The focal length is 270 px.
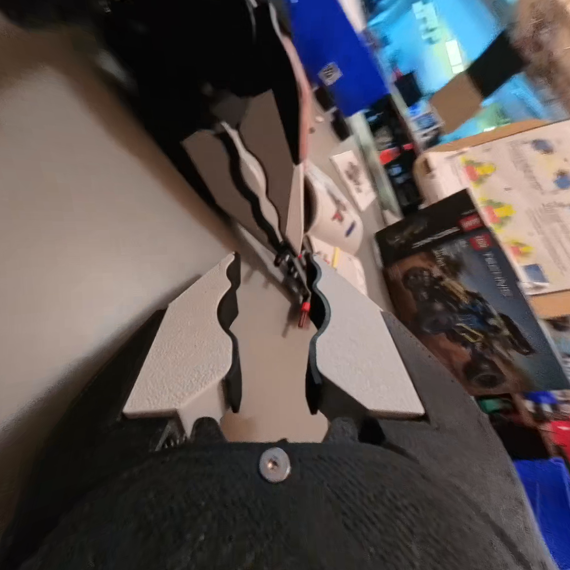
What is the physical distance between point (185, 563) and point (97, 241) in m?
0.126

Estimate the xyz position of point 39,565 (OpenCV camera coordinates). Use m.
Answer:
(-0.036, 0.041, 0.038)

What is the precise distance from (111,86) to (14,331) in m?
0.153

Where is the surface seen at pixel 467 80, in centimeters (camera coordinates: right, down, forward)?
(113.4, -128.1, 169.3)

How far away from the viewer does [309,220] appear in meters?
0.298

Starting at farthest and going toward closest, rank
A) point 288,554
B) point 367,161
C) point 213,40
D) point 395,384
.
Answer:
point 367,161
point 213,40
point 395,384
point 288,554

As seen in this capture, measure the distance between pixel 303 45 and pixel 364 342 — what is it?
58.1 centimetres

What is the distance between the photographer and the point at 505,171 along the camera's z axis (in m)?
0.472

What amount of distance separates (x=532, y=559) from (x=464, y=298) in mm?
357

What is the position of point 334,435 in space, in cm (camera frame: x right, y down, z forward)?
(1.0, 3.2, 5.9)

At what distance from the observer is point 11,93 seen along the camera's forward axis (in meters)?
0.112

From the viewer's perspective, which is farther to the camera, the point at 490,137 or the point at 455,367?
the point at 490,137

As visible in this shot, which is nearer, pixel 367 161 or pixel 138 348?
pixel 138 348

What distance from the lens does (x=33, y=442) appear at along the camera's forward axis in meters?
0.086

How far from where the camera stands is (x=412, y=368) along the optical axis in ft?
0.246

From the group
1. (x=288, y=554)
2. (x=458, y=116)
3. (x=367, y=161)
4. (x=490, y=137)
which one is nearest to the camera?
(x=288, y=554)

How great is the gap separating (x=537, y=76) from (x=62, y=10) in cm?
780.3

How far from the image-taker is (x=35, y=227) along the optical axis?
0.104m

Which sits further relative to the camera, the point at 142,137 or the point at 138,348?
the point at 142,137

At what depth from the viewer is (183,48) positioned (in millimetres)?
132

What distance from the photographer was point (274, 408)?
16.8 centimetres

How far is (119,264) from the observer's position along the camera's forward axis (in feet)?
0.409

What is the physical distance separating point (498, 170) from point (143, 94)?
56.5 centimetres
